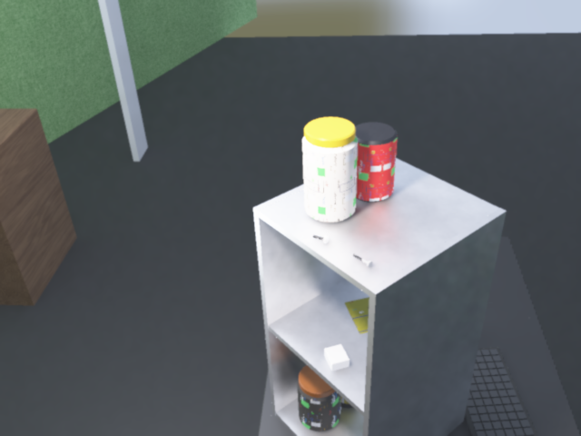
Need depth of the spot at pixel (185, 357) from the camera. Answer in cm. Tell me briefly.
Maybe 242.3 cm.
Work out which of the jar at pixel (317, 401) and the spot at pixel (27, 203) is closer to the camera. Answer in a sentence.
The jar at pixel (317, 401) is nearer the lens.
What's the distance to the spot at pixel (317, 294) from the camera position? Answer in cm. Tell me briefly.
Approximately 115.2 cm.
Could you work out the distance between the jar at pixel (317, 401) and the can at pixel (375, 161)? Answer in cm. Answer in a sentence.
That's roughly 50.6 cm.
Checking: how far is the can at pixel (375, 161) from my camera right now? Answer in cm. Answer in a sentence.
Its depth is about 90.5 cm.
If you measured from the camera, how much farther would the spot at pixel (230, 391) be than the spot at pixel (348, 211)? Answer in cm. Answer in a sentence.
I'd say 137.0 cm.
